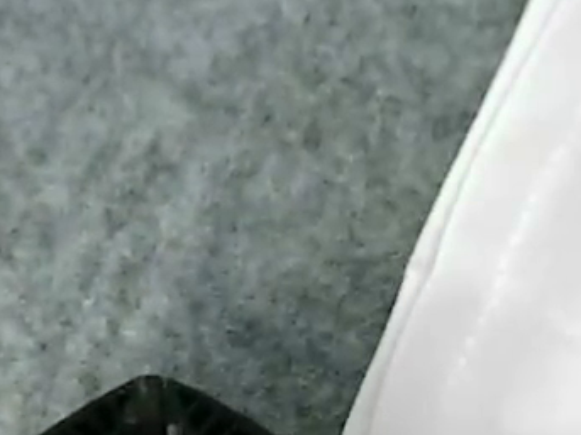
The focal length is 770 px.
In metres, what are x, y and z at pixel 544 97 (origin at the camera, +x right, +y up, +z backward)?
(0.039, 0.018, -0.128)

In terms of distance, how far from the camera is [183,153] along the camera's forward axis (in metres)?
0.122

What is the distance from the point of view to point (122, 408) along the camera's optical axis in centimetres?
11.4

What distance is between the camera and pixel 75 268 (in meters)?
0.124

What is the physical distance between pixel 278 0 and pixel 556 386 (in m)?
0.078

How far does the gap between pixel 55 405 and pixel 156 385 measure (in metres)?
0.022

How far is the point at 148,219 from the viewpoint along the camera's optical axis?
123mm

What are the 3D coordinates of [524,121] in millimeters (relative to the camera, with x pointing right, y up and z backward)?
(36, 15, -128)

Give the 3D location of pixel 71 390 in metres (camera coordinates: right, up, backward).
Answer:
(-0.037, -0.030, -0.128)

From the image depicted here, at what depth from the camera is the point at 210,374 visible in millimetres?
130

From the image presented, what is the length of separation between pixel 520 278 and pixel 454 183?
0.019 metres

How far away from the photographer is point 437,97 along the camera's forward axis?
0.412ft

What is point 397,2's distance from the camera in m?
0.122

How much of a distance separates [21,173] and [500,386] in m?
0.087

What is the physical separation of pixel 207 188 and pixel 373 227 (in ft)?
0.091

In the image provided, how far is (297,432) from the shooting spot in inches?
5.26

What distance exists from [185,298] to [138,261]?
0.010m

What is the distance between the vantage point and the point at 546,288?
0.132m
